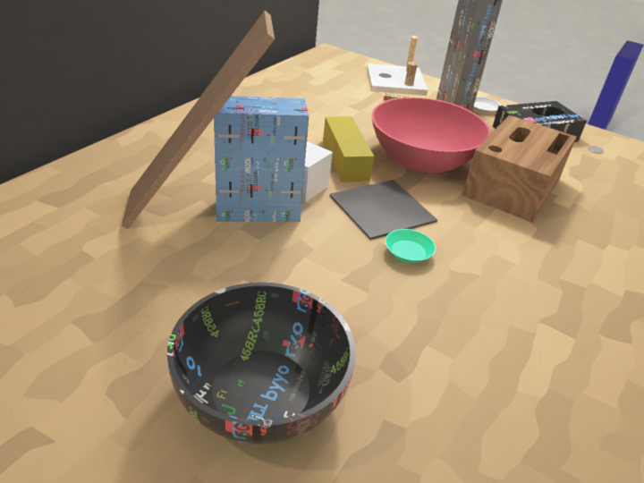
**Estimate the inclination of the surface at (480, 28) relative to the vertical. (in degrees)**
0°

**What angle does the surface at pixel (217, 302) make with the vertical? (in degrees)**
4°

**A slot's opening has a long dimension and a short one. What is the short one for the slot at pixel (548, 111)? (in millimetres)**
29 mm

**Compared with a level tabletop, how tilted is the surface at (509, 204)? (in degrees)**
90°

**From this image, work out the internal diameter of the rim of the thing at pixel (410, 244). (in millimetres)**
53 mm

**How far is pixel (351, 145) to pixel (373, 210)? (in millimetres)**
105 mm

